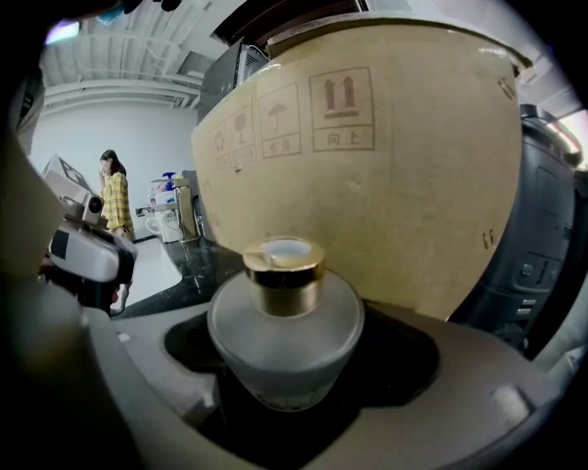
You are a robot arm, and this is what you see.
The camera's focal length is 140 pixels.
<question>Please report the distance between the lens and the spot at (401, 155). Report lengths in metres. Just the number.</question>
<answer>0.078</answer>
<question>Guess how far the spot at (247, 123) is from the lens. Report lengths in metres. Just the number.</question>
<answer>0.135</answer>
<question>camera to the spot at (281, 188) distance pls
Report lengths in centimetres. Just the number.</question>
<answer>14.7</answer>
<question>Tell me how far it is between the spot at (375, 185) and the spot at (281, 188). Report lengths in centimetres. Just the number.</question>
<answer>9.3</answer>
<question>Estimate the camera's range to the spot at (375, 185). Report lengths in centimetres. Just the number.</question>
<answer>9.8</answer>
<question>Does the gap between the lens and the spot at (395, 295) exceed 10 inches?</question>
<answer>No</answer>
